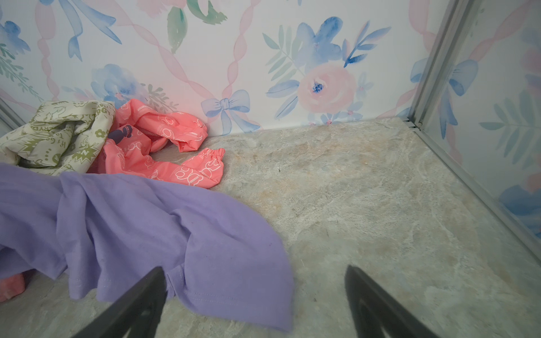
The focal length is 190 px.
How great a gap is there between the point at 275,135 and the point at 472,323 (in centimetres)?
43.1

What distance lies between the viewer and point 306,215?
32.3 cm

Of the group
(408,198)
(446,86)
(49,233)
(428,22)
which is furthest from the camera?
(446,86)

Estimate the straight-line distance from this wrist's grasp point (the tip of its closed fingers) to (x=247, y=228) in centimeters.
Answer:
19.7

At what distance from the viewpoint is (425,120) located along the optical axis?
479 mm

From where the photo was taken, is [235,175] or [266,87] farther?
[266,87]

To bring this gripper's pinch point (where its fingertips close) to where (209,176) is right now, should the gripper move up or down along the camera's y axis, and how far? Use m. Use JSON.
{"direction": "up", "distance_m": 0.034}

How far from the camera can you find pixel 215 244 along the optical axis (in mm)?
270

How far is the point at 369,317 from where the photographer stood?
7.8cm

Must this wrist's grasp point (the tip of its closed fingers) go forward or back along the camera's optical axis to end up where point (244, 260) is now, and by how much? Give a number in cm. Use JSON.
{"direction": "forward", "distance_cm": 16.3}

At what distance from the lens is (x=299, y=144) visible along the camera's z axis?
468 mm

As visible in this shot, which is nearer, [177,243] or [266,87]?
[177,243]

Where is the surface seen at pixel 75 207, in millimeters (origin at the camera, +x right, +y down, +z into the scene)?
(-239, 48, 250)

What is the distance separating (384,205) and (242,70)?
415 millimetres

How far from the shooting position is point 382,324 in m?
0.068

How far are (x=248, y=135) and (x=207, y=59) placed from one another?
20.4 cm

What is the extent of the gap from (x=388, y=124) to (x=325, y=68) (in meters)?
0.202

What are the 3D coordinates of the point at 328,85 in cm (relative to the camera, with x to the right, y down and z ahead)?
(18.3, -20.0, 48.2)

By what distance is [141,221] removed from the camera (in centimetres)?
28.5

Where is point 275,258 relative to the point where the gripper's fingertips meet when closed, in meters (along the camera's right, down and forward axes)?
(0.027, 0.065, 0.164)

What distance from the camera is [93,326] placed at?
0.061 metres

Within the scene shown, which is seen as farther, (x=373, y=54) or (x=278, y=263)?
(x=373, y=54)

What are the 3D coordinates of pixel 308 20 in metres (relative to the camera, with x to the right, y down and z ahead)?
(0.112, -0.298, 0.406)

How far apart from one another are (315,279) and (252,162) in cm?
26.4

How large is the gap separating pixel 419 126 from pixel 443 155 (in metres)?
0.130

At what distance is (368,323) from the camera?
3.08 inches

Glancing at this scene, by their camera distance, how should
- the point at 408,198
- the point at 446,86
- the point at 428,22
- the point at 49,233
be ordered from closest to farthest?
the point at 49,233 → the point at 408,198 → the point at 428,22 → the point at 446,86
